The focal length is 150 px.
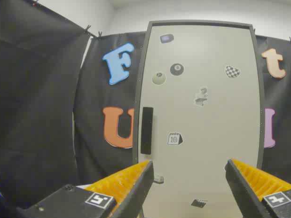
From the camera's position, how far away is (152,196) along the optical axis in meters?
0.422

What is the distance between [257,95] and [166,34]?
385 millimetres

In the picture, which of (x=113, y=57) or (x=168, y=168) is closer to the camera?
(x=168, y=168)

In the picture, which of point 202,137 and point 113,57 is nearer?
point 202,137

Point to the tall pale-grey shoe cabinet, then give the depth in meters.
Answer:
[205, 156], 0.384 meters

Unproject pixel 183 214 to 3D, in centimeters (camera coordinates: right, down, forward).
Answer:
(9.1, 41.8, 38.2)

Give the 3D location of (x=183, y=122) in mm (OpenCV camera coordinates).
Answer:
(107, 44, 419)

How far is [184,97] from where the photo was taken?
0.427 m

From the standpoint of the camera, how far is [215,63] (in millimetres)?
406

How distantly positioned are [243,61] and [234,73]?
6.5 centimetres

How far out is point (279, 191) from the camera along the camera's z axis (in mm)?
52

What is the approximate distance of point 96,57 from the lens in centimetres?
135.2

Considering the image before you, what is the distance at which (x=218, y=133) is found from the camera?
0.380 meters

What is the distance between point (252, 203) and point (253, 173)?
4.1cm

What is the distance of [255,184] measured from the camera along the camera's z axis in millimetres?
75

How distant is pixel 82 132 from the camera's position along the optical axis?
1235 millimetres

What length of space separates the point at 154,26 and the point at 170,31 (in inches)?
2.96
